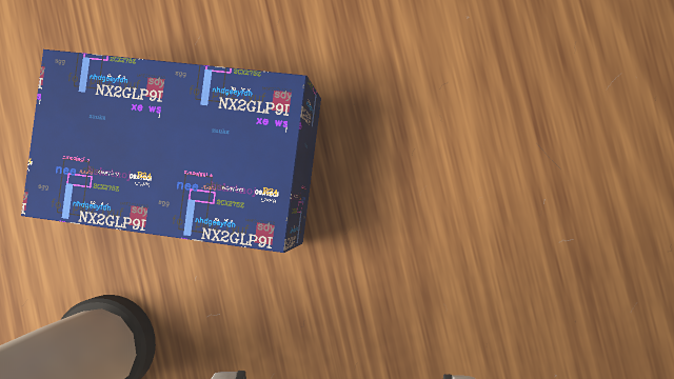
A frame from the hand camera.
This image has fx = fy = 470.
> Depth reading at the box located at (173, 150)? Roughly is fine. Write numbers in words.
fourteen inches
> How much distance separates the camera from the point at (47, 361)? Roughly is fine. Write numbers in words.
thirteen inches
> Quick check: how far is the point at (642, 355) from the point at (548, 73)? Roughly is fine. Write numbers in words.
ten inches
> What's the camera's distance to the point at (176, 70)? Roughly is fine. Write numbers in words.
fourteen inches
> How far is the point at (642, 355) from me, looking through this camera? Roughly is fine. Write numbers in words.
sixteen inches
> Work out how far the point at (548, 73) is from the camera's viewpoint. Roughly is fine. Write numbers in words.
sixteen inches
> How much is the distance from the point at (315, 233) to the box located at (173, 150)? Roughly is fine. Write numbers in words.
six inches
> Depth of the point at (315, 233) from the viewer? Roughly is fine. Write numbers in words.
seventeen inches
